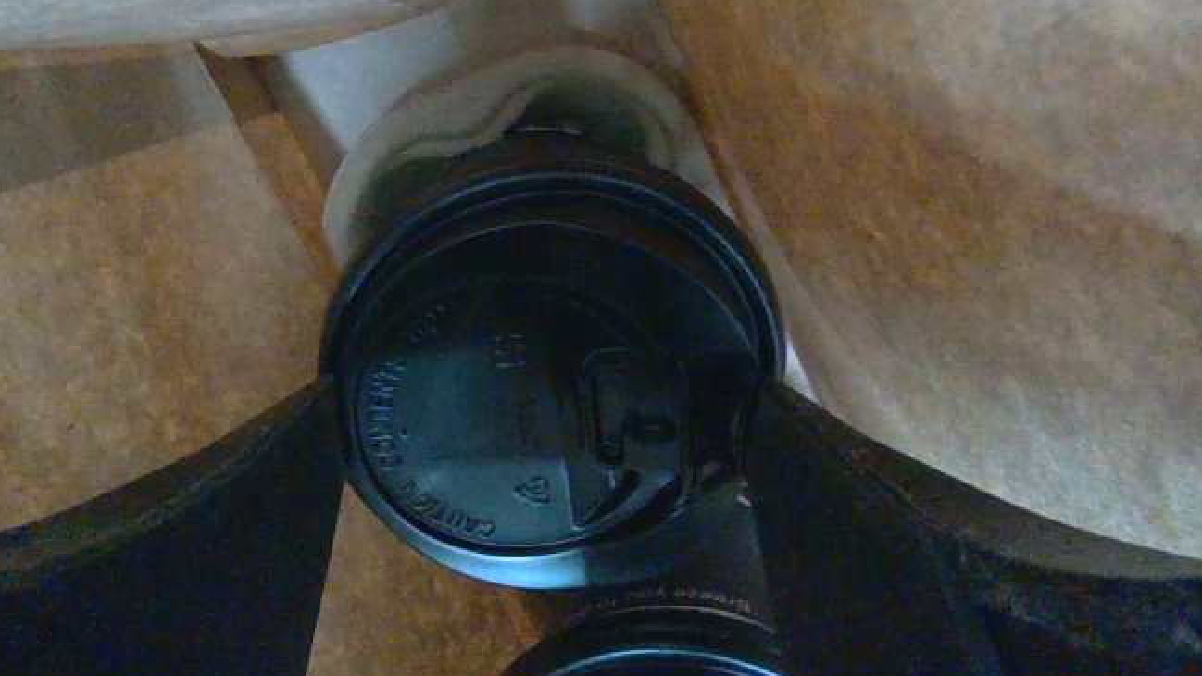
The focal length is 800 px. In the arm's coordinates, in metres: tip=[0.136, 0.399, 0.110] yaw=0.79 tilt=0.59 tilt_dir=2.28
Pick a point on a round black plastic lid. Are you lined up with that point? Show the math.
Round black plastic lid: at (552, 371)
Spot straight below the gripper: (543, 394)
Gap right in the image ≈ 0.001 m
Gap up in the image ≈ 0.009 m
Image right, in the arm's axes = (cos(yaw), sin(yaw)) = (cos(0.79), sin(0.79)) = (0.704, 0.710)
Image up, in the arm's axes = (-sin(yaw), cos(yaw)) = (-0.710, 0.704)
Move = gap right · image right + gap up · image up = 0.001 · (0.704, 0.710) + 0.009 · (-0.710, 0.704) = (-0.006, 0.007) m
Goal = tip + move = (0.136, 0.399) + (-0.006, 0.007) = (0.130, 0.406) m
Distance to move = √((-0.006)² + 0.007²) = 0.009 m
Lined up (within 0.02 m)? 0.009 < 0.02, so yes
